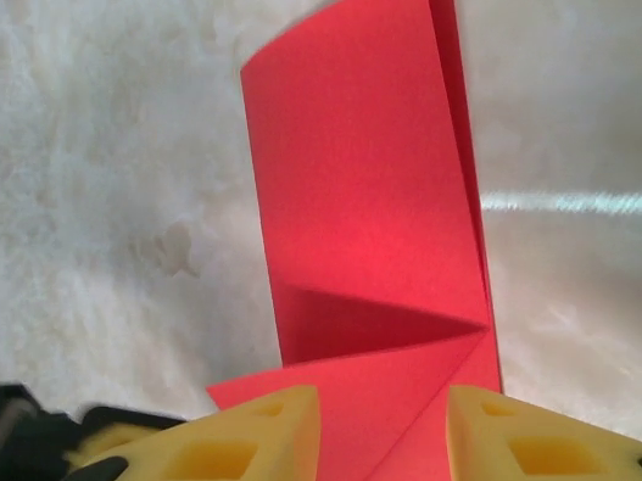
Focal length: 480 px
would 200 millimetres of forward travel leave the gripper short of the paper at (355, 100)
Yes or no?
no
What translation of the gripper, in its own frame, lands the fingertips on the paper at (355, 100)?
9 millimetres to the left; 42 millimetres up; 85 millimetres forward
